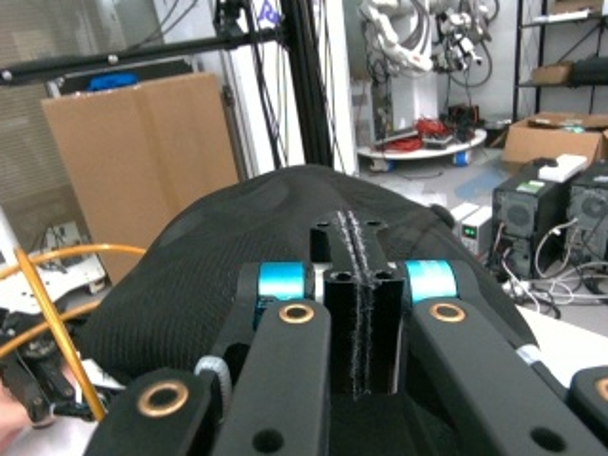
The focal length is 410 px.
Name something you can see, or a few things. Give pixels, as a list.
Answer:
- black fabric (215, 257)

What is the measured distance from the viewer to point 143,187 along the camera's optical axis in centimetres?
181.0

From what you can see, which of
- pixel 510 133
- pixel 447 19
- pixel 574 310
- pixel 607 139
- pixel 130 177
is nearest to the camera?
pixel 574 310

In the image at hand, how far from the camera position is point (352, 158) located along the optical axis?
8.012 feet

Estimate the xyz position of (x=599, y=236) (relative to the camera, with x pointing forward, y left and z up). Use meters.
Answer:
(1.506, -1.085, -0.032)

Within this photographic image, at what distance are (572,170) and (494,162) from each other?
50.51 inches

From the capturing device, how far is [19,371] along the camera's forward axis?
0.342m

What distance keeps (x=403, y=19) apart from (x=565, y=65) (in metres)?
1.075

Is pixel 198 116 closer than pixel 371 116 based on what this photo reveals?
Yes

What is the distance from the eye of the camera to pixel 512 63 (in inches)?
117.63

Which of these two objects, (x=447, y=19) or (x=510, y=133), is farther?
(x=447, y=19)

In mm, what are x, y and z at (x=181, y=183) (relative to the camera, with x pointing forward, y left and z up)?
(1899, 563, 205)

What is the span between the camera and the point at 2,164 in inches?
74.31

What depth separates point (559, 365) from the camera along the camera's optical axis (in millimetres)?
409

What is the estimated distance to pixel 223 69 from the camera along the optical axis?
194.1 cm

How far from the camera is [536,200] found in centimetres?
143.3

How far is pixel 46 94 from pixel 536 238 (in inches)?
86.44

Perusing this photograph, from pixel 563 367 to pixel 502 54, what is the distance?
320.1 cm
